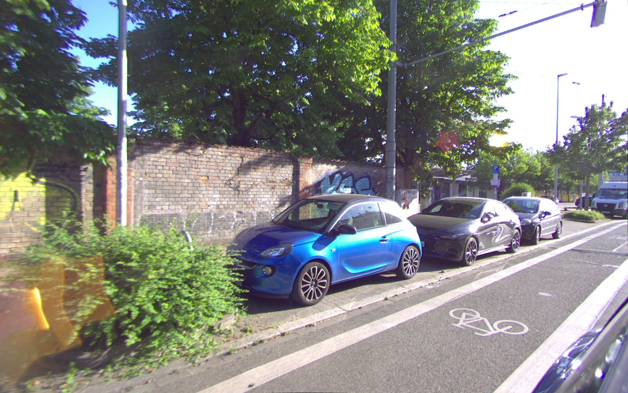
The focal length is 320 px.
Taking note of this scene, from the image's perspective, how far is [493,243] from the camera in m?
7.83

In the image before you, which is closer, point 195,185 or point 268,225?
point 268,225

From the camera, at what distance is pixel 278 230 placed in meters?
4.75

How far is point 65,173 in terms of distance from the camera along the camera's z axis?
18.4 ft

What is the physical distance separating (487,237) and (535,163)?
59.1 metres

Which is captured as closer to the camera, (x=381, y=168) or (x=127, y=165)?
(x=127, y=165)

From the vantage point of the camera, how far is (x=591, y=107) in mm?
19450

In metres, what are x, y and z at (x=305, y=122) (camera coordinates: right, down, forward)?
(-0.14, -2.10, 10.07)

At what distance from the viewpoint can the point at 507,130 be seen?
13.6 m

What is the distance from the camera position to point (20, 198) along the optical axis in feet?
17.1

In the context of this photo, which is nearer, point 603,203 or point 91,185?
point 91,185

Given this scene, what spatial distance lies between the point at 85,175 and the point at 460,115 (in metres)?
13.0

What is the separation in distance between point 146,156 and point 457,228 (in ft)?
21.6

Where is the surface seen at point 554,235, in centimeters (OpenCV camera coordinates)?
(918, 156, 1216)

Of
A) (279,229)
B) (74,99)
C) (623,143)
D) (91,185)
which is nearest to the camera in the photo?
(279,229)

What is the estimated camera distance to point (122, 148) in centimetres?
589

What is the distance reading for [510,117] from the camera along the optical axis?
43.5 feet

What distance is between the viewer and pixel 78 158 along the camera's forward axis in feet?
18.5

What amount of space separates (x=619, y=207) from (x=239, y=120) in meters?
26.6

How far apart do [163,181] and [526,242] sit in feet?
35.2

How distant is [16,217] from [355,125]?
44.3 feet

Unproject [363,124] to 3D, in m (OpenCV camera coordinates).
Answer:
(2.12, -2.57, 12.74)

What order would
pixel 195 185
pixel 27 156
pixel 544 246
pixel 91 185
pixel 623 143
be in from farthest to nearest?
pixel 623 143 → pixel 544 246 → pixel 195 185 → pixel 91 185 → pixel 27 156
